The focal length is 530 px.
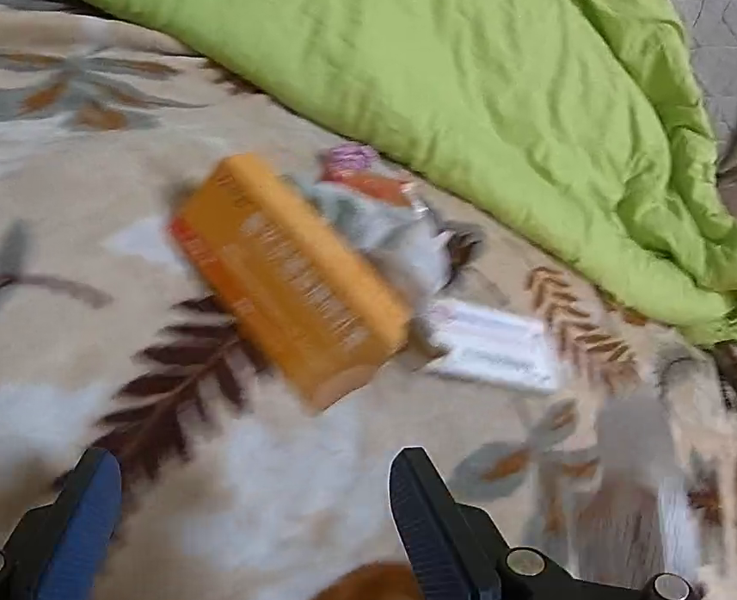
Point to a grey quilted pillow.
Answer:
[725,5]

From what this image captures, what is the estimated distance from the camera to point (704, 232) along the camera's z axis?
63.1 cm

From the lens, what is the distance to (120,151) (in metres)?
0.218

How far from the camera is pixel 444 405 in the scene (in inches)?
10.69

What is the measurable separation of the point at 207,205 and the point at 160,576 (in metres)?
0.145

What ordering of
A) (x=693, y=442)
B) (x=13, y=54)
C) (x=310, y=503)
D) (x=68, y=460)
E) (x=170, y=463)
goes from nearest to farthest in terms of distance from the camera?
(x=68, y=460), (x=170, y=463), (x=310, y=503), (x=13, y=54), (x=693, y=442)

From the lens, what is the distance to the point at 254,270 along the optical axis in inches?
8.33

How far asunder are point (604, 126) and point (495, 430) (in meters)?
0.485

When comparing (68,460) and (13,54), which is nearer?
(68,460)

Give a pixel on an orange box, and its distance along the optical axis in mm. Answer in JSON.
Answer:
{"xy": [295, 281], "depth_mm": 208}

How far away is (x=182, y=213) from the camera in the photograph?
0.218 meters

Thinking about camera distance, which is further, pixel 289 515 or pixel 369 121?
pixel 369 121

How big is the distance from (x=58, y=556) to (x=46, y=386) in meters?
0.094

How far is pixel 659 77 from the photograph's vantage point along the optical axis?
24.94 inches

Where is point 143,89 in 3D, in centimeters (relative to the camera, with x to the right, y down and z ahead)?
(-14.4, -14.4, 31.0)

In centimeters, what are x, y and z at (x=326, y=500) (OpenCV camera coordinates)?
(-1.4, 7.6, 19.2)

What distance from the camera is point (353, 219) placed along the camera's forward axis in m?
0.238

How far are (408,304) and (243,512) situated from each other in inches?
4.28

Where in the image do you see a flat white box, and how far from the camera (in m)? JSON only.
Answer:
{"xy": [493, 345], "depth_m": 0.304}

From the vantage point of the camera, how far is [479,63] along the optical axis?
0.499 m
